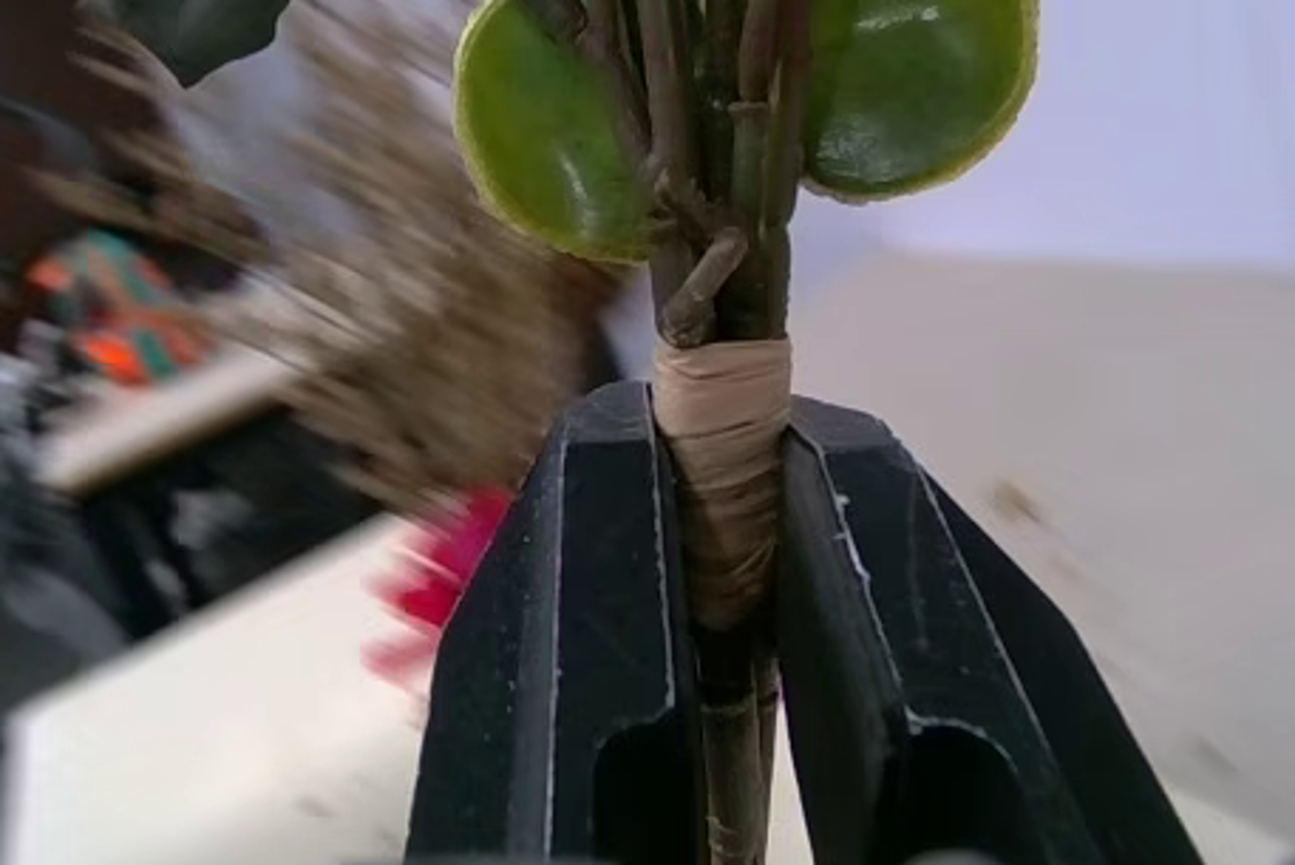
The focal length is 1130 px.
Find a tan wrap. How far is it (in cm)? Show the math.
Location: (718, 395)
Edge pixels: (722, 344), (722, 628)
Size in the image = 628 - 344 = 284 px
Actual size ≈ 2.2 cm
Depth = focal length * actual size / size in the image = 1130 * 2.2 / 284 = 8.8 cm
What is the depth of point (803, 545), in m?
0.078
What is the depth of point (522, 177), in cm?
9.3
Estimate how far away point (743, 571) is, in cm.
8.6
